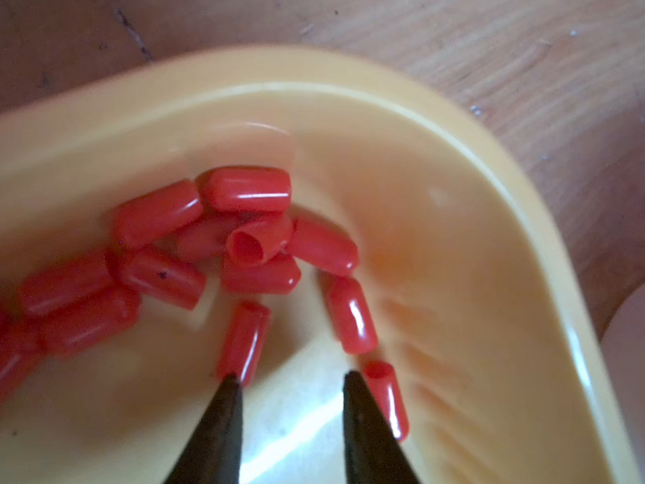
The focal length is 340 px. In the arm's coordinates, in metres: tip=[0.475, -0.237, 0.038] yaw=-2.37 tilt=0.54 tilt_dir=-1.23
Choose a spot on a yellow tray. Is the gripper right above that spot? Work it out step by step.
Yellow tray: at (94, 456)
Spot straight below the gripper: (276, 366)
Offset right in the picture ≈ -0.053 m
Offset up in the picture ≈ -0.018 m
Picture right, in the arm's axes = (cos(yaw), sin(yaw)) = (cos(-2.37), sin(-2.37)) = (-0.717, -0.697)
Picture up, in the arm's axes = (-sin(yaw), cos(yaw)) = (0.697, -0.717)
Move = offset right × picture right + offset up × picture up = -0.053 × (-0.717, -0.697) + (-0.018) × (0.697, -0.717) = (0.025, 0.050) m
Target = tip + move = (0.475, -0.237) + (0.025, 0.050) = (0.500, -0.187) m
Distance to move = √(0.025² + 0.050²) = 0.056 m
Lined up (within 0.02 m)? 0.056 ≥ 0.02, so no
